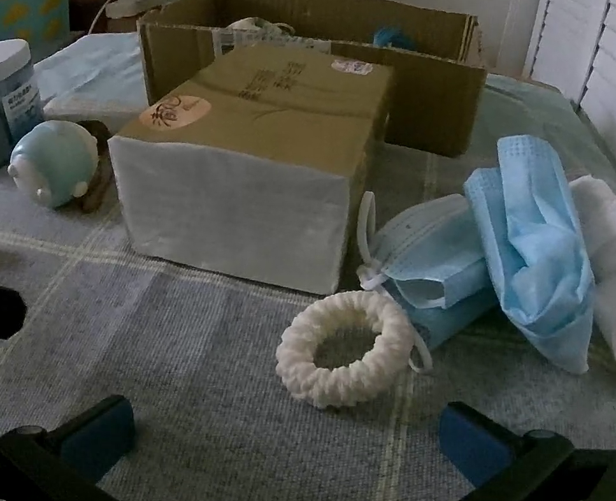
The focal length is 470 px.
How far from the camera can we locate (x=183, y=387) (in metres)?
0.154

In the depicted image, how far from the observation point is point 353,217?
16.9 cm

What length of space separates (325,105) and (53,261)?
0.142 meters

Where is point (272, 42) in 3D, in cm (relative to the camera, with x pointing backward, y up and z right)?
(-26.5, 12.5, -2.0)

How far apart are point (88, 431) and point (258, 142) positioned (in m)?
0.110

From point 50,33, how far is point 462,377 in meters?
0.961

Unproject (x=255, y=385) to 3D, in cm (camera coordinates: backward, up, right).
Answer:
(-15.7, -4.6, -1.8)

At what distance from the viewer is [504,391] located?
0.516ft

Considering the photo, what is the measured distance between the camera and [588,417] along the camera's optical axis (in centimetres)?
14.8

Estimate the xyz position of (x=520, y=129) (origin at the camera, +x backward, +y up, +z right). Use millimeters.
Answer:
(-328, 94, 160)

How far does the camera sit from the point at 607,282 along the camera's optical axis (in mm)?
171

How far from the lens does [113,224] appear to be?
0.729ft

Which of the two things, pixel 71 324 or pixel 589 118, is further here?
pixel 589 118

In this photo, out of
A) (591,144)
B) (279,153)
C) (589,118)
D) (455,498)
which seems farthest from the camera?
(589,118)

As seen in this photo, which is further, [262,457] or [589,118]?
[589,118]

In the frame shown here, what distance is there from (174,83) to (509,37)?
0.819 m

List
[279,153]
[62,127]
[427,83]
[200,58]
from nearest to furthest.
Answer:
[279,153] → [62,127] → [427,83] → [200,58]

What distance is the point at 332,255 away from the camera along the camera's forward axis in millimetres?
173

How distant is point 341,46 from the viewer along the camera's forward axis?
0.843 ft

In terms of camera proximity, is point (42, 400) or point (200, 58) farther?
point (200, 58)

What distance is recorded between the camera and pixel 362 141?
6.79 inches

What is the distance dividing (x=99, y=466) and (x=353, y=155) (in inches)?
4.97

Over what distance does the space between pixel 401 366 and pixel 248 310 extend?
65mm
